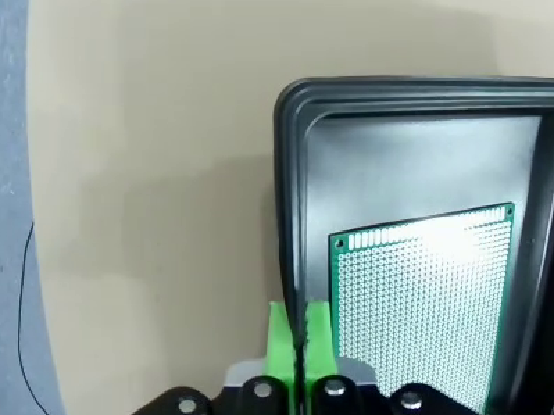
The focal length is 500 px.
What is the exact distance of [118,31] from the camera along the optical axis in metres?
0.155

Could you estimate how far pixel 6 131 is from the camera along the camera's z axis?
95.4 cm

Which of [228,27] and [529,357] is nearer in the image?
[228,27]

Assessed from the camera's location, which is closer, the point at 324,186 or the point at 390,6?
the point at 324,186

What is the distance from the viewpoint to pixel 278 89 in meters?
0.171

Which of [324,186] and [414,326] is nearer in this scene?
[324,186]

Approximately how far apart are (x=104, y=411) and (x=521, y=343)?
0.577ft

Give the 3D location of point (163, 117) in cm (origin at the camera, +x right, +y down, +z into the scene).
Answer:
(-3.9, -3.0, 16.6)

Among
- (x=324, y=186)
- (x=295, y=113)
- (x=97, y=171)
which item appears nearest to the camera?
(x=295, y=113)

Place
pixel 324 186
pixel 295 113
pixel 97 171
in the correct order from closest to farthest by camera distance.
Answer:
pixel 295 113, pixel 324 186, pixel 97 171

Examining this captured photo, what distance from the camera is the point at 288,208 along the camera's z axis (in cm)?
11.9

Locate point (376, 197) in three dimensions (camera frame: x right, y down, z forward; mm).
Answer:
(30, -3, 150)

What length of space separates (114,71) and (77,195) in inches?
1.77

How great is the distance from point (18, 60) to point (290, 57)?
3.157ft

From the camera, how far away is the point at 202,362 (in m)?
0.194

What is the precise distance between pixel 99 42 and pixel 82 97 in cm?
2.0

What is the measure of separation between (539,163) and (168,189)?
0.133 metres

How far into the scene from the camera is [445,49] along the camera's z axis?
180mm

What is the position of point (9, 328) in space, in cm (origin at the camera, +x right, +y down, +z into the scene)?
(-65.1, 29.9, 107.4)

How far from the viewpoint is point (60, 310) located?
0.176 metres

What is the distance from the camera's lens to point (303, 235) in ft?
0.407

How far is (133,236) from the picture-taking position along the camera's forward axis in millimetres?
175

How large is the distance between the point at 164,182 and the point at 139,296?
45 millimetres
